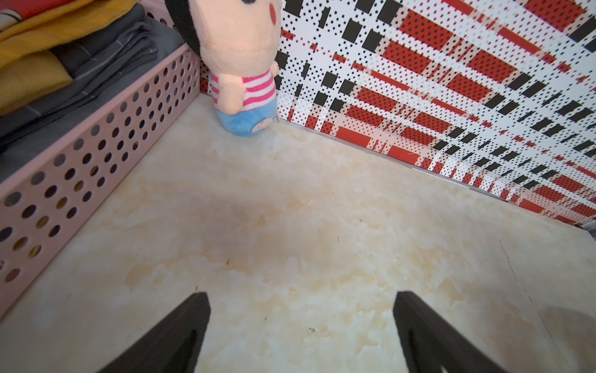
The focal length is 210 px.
<question>How far would I have to move to get from the surface at [216, 149] to the surface at [450, 58] in a straight line in cm?</question>
<answer>about 34.6 centimetres</answer>
<question>closer to camera: the surface at [361, 208] or the surface at [544, 259]?</question>
<answer>the surface at [361, 208]</answer>
<question>Tell me how far into the scene the surface at [467, 278] sits, measured from the camera. [cm]</question>
<answer>about 30.0 centimetres</answer>
